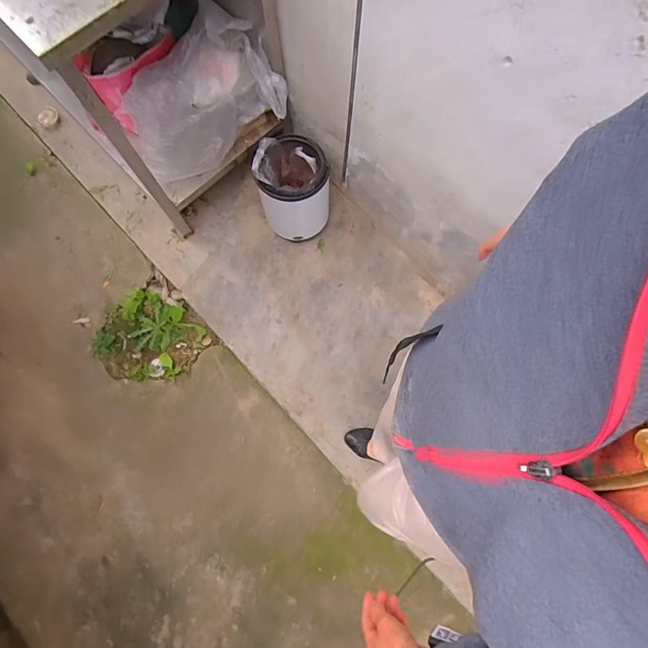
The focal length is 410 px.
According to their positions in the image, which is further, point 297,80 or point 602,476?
point 297,80

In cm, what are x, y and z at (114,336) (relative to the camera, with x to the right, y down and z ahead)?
(-77.9, 4.6, 152.0)

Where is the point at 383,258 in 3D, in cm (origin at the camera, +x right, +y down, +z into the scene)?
(22.5, -24.9, 154.1)

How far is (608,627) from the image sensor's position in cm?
17.1

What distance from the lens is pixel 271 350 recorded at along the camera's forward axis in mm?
1449

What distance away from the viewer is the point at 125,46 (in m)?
1.21

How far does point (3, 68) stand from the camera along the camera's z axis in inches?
66.54

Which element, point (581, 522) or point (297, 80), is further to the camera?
point (297, 80)

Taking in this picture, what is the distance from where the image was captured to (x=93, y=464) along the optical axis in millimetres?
1444

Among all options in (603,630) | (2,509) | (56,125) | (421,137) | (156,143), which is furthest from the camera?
(56,125)

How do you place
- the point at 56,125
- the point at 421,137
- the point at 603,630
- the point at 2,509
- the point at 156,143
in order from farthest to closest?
the point at 56,125 → the point at 2,509 → the point at 156,143 → the point at 421,137 → the point at 603,630

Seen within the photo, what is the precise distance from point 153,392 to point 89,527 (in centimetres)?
48.6

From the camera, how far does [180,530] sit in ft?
4.54

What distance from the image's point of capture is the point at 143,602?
1338mm

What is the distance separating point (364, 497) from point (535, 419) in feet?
2.41

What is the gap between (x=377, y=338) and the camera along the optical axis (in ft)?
4.75

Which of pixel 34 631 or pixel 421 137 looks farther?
pixel 34 631

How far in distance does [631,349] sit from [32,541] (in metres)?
1.78

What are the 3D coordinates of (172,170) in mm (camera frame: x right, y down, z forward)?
(-481, -489, 1301)

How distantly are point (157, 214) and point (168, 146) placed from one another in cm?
40.4

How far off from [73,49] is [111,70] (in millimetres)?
567

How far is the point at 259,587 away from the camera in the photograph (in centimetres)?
135.0

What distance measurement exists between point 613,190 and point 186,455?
1.49m
